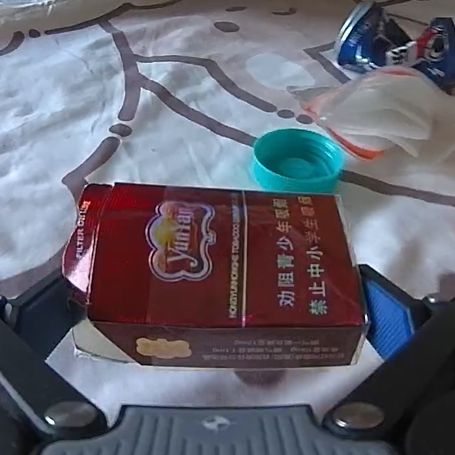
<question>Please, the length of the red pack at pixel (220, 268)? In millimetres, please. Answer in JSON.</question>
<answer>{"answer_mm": 79}</answer>
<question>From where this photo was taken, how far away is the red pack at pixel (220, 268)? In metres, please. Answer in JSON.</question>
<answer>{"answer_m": 0.12}</answer>
